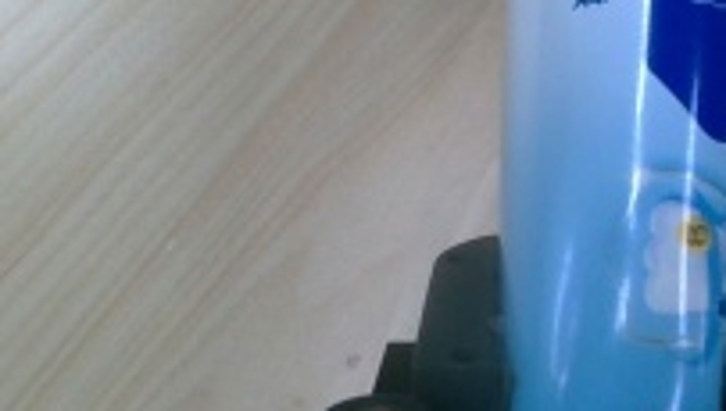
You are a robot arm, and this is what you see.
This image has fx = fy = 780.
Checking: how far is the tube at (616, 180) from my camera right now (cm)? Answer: 6.8
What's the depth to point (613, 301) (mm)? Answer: 68
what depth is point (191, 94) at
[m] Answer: 0.224
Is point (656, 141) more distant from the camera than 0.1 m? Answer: no
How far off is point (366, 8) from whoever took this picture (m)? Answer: 0.228
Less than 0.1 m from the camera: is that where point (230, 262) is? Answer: no
